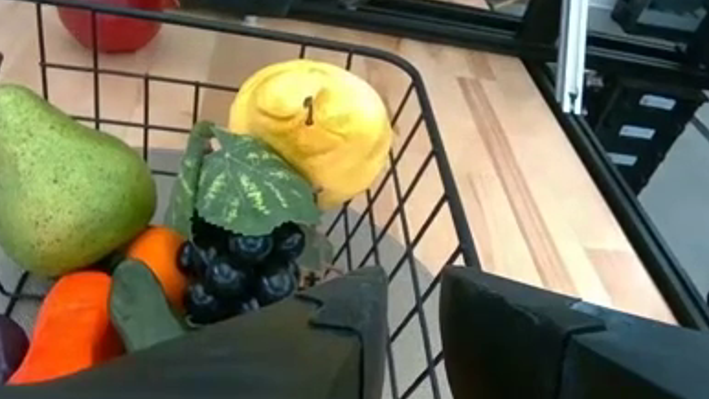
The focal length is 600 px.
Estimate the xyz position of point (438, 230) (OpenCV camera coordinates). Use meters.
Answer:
(0.059, 0.022, 0.416)

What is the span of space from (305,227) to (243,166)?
0.036 metres

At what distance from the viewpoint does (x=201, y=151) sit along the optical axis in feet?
0.816

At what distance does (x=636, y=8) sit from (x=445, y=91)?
132.13 inches

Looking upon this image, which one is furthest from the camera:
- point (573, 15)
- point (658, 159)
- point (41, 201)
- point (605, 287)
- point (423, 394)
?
point (658, 159)

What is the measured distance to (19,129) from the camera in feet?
0.837

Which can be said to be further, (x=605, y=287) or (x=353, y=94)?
(x=605, y=287)

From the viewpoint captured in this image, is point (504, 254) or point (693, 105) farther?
point (693, 105)

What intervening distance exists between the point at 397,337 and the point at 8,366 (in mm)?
193

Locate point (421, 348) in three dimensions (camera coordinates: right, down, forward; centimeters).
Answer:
(3.8, 8.5, 33.9)

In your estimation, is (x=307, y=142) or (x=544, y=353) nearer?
(x=544, y=353)

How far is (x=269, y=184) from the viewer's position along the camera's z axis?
24.1cm

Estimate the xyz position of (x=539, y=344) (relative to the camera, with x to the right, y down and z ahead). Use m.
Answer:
(0.020, 0.016, 0.065)

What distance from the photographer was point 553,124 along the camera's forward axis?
571 mm

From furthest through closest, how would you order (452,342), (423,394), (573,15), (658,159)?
(658,159) → (573,15) → (423,394) → (452,342)

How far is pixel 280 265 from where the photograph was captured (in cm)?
23.8

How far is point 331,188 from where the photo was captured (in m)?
0.269

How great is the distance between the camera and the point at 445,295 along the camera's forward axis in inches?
3.91

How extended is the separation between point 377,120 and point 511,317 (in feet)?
0.672

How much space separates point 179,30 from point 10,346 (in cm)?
38.4

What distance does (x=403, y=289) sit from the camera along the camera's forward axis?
36.7 centimetres

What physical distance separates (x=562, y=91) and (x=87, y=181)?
48.8cm

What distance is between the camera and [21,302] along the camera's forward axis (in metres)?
0.304
